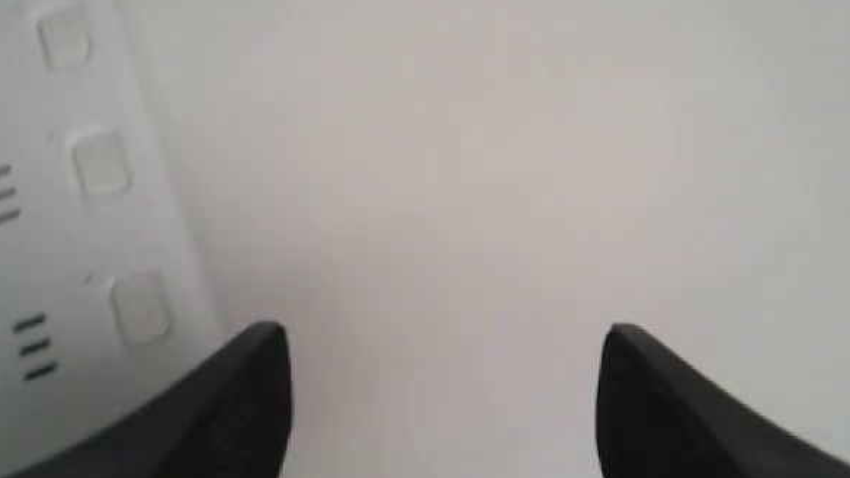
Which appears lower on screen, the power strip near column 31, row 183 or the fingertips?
The fingertips.
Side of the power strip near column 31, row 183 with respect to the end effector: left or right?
Left.
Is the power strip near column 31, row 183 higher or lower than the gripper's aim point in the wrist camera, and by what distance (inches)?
Up 0.5 inches.
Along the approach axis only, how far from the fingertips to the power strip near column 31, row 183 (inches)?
3.3 inches.
